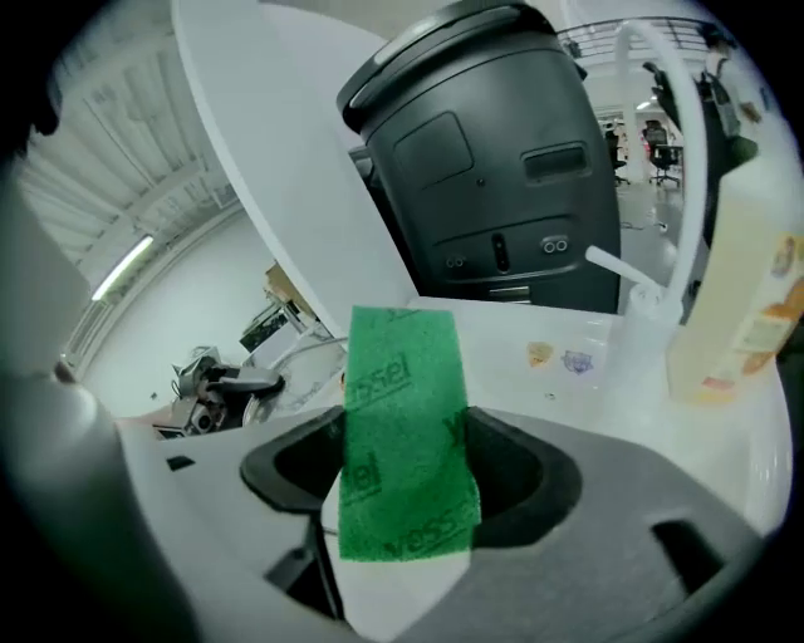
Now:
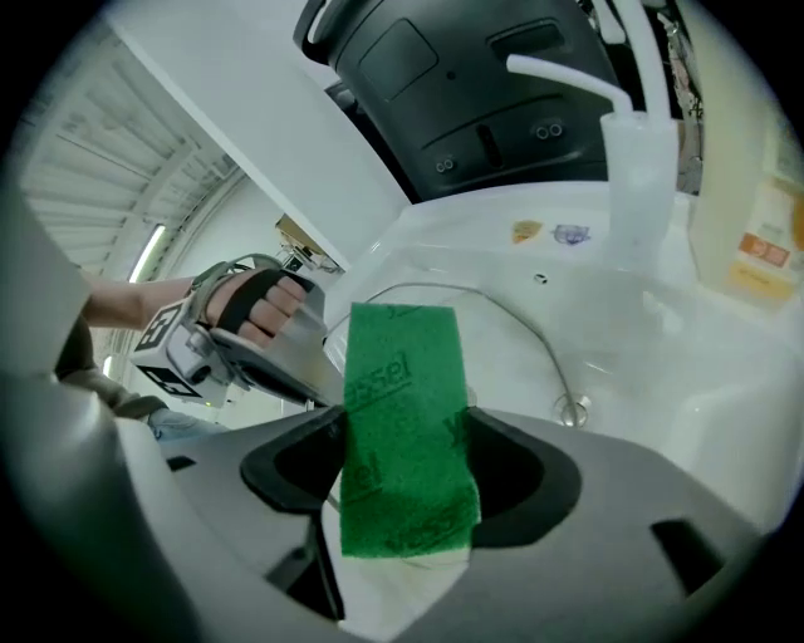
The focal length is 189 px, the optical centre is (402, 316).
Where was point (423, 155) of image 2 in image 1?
[436, 248]
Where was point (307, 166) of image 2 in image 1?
[326, 244]
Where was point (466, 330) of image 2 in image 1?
hidden
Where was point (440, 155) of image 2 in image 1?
[452, 252]
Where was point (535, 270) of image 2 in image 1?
[546, 390]
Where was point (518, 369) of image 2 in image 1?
hidden
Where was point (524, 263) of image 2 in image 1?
[538, 383]
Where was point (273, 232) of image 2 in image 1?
[257, 274]
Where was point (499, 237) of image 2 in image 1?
[516, 356]
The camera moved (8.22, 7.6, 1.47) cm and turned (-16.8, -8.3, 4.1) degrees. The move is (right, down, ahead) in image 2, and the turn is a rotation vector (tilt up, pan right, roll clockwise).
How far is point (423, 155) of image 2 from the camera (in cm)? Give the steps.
In image 1: (436, 248)
Lens distortion: too large to triangulate
Estimated depth ≈ 37.3 cm
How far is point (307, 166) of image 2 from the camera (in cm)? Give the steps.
In image 1: (326, 244)
Lens distortion: too large to triangulate
Estimated depth ≈ 32.2 cm
